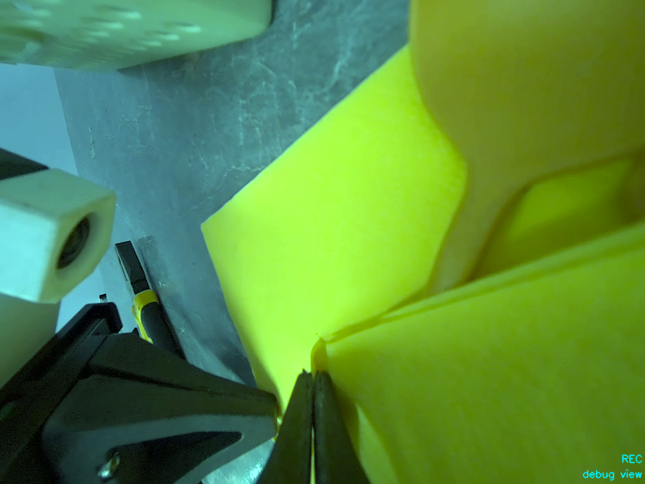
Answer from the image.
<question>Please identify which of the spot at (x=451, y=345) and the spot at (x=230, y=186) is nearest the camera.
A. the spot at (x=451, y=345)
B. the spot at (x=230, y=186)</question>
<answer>A.</answer>
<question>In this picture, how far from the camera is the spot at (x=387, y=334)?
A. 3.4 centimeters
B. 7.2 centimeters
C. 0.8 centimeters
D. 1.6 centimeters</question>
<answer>B.</answer>
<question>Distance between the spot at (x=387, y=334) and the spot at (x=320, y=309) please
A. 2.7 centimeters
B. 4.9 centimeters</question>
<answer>A.</answer>
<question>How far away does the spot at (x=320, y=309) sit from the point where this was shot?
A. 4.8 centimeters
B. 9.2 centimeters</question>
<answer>B.</answer>
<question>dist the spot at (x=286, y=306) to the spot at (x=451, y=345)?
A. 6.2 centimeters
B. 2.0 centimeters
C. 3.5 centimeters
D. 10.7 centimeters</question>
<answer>A.</answer>
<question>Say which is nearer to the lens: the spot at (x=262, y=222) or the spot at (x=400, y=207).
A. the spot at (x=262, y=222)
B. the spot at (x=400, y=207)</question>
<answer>B.</answer>
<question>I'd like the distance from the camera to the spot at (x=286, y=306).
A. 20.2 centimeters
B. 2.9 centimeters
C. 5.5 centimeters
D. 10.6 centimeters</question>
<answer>D.</answer>
